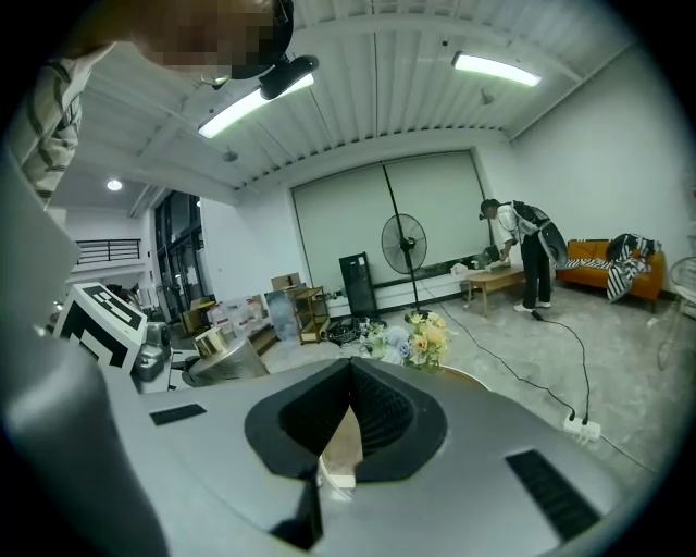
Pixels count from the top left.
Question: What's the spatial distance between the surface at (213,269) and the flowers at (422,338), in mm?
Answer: Roughly 4066 millimeters in a straight line.

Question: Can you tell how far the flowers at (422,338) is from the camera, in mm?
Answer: Maybe 391 millimeters.

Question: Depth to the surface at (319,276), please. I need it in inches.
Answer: Depth: 111.7 inches.

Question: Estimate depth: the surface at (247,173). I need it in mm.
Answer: 2219 millimeters from the camera.

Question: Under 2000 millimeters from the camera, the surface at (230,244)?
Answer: No

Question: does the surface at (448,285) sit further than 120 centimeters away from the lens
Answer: Yes

